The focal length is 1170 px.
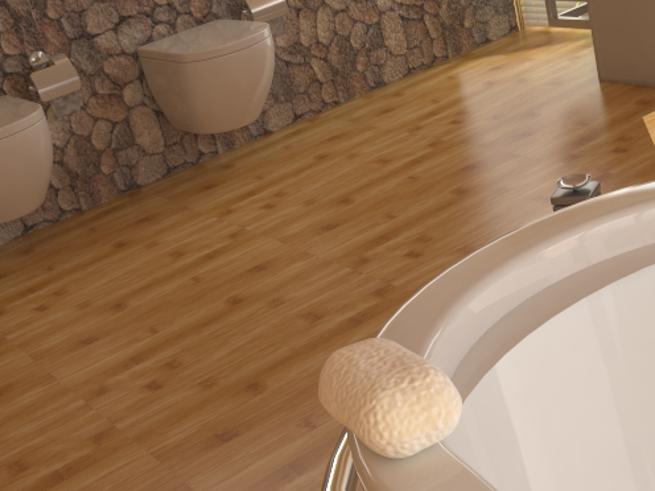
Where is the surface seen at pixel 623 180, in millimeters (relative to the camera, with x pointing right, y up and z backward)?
(875, 193, -3428)

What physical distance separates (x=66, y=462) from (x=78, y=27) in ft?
6.79

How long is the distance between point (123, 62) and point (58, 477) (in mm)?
2141

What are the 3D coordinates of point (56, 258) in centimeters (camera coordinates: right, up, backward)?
(-92, -4, -404)

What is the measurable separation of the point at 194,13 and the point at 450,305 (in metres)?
3.37

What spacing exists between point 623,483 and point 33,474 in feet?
5.19

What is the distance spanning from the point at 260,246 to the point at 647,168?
3.94 ft

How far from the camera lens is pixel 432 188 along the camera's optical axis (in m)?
3.76

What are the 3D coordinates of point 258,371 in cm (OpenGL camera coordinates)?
(-17, -31, -287)

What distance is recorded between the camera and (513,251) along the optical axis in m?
1.45

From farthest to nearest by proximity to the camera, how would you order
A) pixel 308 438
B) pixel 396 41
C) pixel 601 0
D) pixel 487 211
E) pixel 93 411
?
1. pixel 396 41
2. pixel 601 0
3. pixel 487 211
4. pixel 93 411
5. pixel 308 438

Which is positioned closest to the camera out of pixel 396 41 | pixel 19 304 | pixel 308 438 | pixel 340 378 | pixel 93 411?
pixel 340 378

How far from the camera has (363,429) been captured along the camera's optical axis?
1057mm

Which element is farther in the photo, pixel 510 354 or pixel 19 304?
pixel 19 304

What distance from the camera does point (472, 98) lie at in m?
4.59

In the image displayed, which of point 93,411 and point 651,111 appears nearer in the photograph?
point 93,411

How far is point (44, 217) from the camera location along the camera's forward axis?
435 centimetres

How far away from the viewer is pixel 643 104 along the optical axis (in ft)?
13.2

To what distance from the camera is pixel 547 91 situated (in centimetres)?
442

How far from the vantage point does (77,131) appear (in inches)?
172

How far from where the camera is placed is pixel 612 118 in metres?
3.96

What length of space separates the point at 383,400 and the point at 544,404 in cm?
47

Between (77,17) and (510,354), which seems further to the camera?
(77,17)
